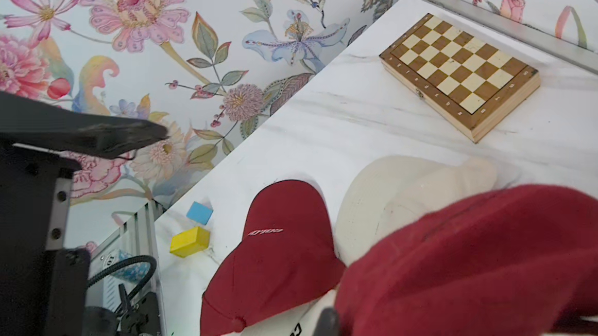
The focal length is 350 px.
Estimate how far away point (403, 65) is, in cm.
58.2
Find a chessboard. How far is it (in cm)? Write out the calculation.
Position in the image: (474, 83)
Edges: (430, 104), (483, 41)
Size in pixels = √((483 − 430)² + (104 − 41)²) = 82 px
Actual size ≈ 12.6 cm
Depth = focal length × actual size / size in pixels = 350 × 12.6 / 82 = 53.8 cm
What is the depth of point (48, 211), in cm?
18.4
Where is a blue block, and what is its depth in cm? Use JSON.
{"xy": [199, 213], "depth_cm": 64.6}
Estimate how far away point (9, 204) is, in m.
0.167
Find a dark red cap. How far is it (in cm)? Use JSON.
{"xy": [282, 267], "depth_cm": 42.0}
